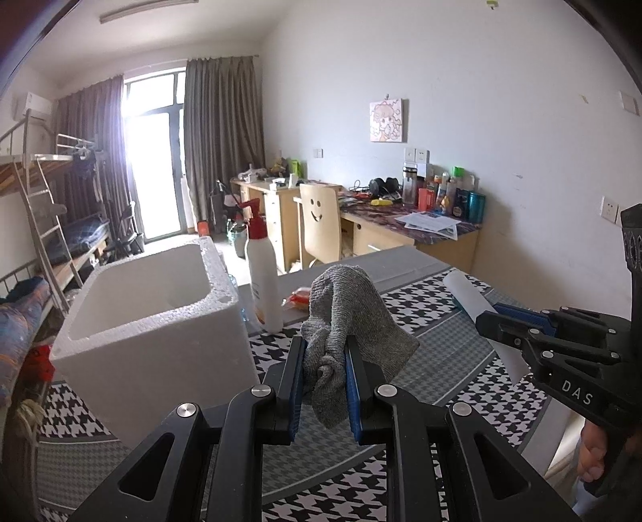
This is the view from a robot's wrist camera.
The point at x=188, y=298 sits 11 inches from the camera.
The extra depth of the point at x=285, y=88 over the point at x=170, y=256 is 78 inches.
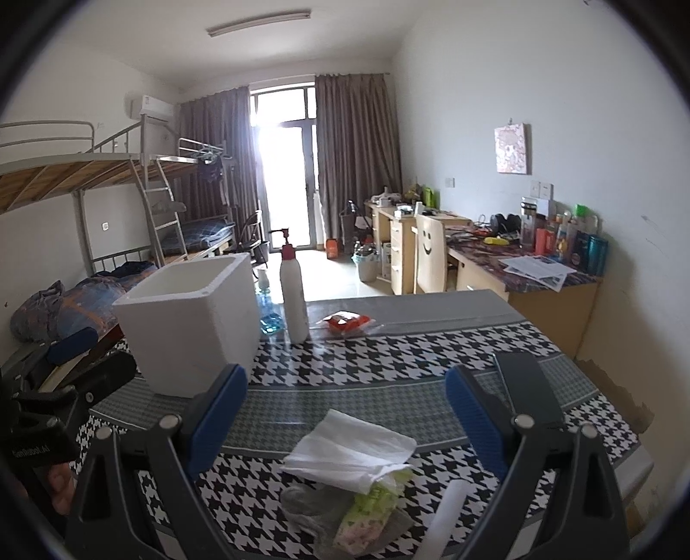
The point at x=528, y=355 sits 13 inches from the camera.
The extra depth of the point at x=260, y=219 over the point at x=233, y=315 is 102 inches.
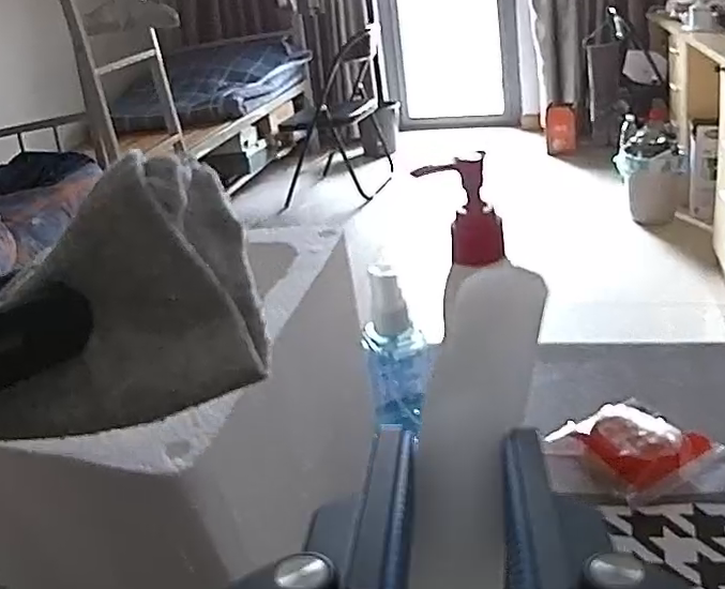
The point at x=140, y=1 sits 73 inches from the camera.
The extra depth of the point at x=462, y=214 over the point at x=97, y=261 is 5 inches.
